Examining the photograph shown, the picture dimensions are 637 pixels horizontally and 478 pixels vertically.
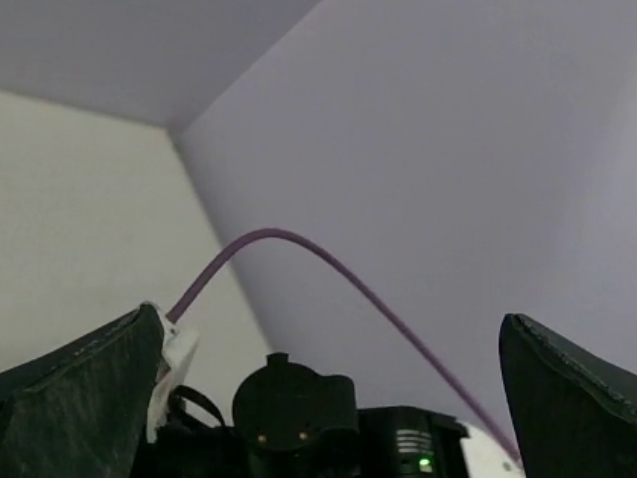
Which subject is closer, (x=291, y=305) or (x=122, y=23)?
(x=122, y=23)

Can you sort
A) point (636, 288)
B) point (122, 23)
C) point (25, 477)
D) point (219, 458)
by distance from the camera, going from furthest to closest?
point (122, 23) > point (636, 288) > point (219, 458) > point (25, 477)

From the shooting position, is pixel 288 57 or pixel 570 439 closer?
pixel 570 439

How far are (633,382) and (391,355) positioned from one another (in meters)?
0.810

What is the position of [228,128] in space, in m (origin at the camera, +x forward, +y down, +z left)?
(1.052, -0.192, 0.155)

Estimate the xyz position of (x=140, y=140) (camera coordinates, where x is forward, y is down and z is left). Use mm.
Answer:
(1016, -164, 296)

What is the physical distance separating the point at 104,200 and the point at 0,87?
0.193 m

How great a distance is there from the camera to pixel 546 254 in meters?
0.785

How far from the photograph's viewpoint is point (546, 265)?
0.785 metres

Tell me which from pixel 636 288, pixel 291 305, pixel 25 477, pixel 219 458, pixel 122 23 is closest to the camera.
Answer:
pixel 25 477

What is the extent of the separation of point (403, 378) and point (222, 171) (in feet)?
1.555

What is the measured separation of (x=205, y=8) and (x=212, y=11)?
14 millimetres

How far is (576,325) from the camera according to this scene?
0.766 meters

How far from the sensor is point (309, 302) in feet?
3.157

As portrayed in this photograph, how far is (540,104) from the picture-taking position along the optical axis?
2.602 feet

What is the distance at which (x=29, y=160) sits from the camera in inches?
31.53

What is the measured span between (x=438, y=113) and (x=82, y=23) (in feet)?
1.611

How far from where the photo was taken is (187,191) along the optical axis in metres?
1.038

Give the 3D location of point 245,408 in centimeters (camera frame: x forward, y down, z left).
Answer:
(32.8, 9.3, 4.0)

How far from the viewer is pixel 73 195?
0.828 metres

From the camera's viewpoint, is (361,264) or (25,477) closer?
(25,477)

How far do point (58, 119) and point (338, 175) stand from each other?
420mm

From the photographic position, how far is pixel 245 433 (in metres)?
0.319
